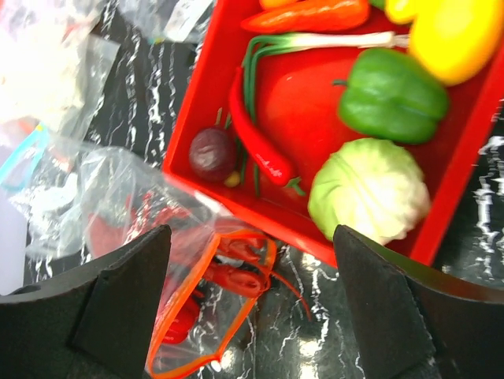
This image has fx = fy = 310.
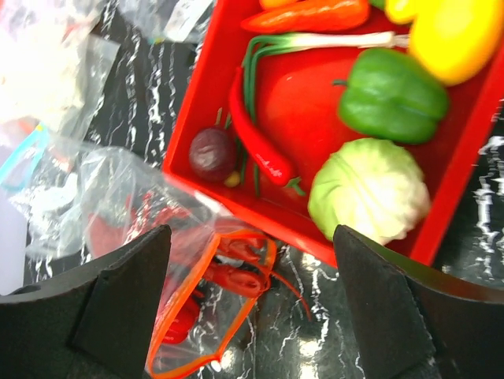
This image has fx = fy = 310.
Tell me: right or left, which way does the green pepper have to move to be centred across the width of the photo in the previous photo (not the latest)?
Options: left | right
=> left
